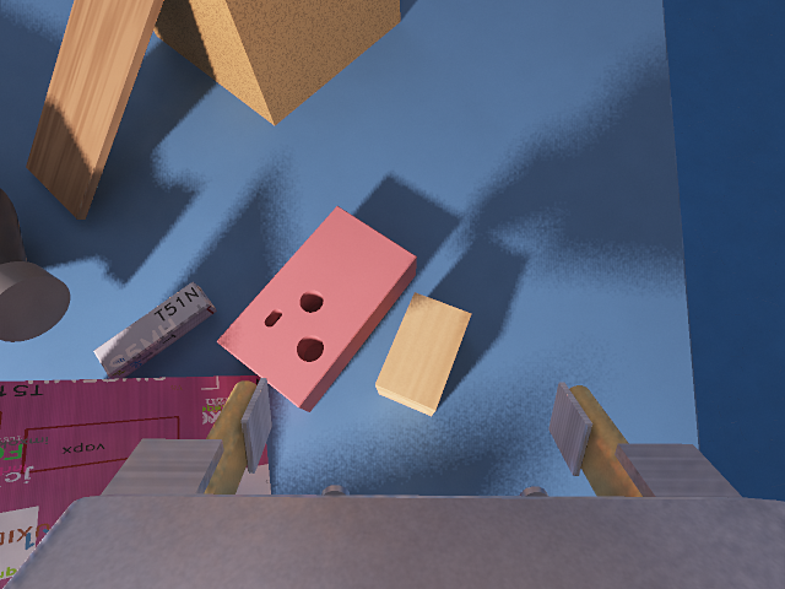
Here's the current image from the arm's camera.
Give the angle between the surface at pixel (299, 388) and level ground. Approx. 0°
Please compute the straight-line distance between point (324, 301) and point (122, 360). Approx. 0.094 meters
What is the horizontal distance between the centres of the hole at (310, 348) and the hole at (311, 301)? Approx. 0.021 meters
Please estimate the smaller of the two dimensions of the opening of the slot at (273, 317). Approx. 0.005 meters
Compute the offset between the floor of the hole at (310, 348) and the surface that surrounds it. Approx. 0.014 meters
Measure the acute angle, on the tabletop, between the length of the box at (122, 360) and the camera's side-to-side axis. Approx. 40°
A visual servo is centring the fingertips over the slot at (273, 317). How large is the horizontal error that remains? Approx. 0.070 meters
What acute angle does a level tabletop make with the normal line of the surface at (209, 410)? Approx. 45°
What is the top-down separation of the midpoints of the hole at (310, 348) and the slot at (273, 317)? Approx. 0.021 meters
